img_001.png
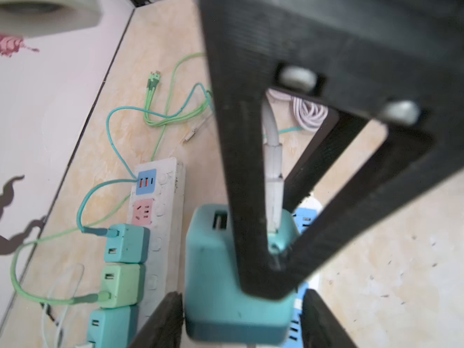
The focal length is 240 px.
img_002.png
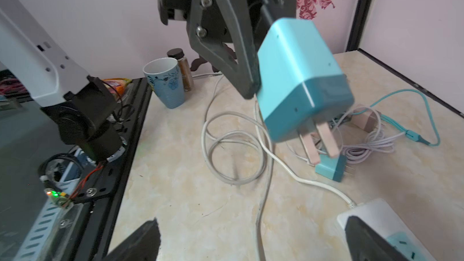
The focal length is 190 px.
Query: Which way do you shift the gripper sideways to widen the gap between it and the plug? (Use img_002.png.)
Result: Left
